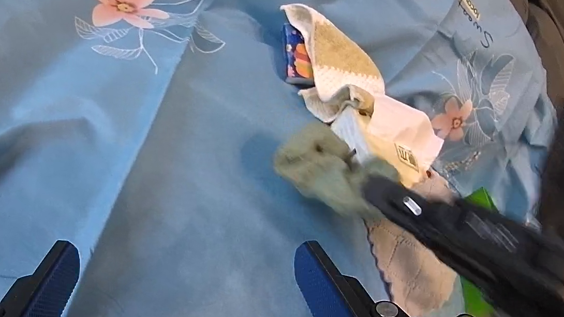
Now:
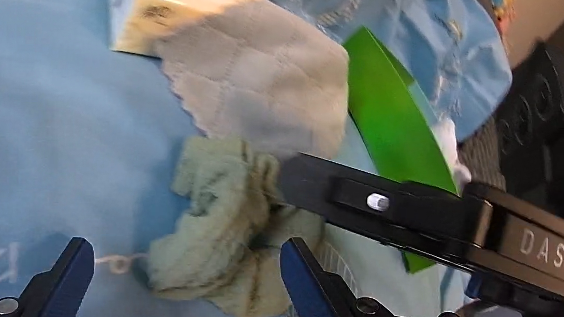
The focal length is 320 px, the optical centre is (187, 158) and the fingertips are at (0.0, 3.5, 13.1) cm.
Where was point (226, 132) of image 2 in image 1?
[394, 273]
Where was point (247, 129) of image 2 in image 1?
[405, 272]
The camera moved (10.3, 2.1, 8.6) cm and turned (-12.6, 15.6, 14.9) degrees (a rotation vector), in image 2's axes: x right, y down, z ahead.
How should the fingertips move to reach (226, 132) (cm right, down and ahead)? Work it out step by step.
Match in image 1: (394, 273)
Lens distortion: too large to triangulate
Depth ≈ 19.8 cm
Right of the camera = (x - centre x) * depth / focal length = (226 - 187) * 19.8 / 320 = 2.4 cm
Down from the camera = (y - centre y) * depth / focal length = (132 - 158) * 19.8 / 320 = -1.6 cm
From the fingertips = (right, down, depth) - fingertips = (2.4, -1.6, 19.8) - (0.0, 3.5, 13.1) = (2.4, -5.1, 6.7) cm
Would closing now pinch that exact spot? no
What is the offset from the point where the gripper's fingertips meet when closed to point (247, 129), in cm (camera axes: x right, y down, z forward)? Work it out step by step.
Match in image 1: (405, 272)
Lens distortion: too large to triangulate
Depth ≈ 19.9 cm
Right of the camera = (x - centre x) * depth / focal length = (247 - 187) * 19.9 / 320 = 3.7 cm
Down from the camera = (y - centre y) * depth / focal length = (129 - 158) * 19.9 / 320 = -1.8 cm
From the fingertips = (right, down, depth) - fingertips = (3.7, -1.8, 19.9) - (0.0, 3.5, 13.1) = (3.7, -5.3, 6.8) cm
Would closing now pinch that exact spot? no
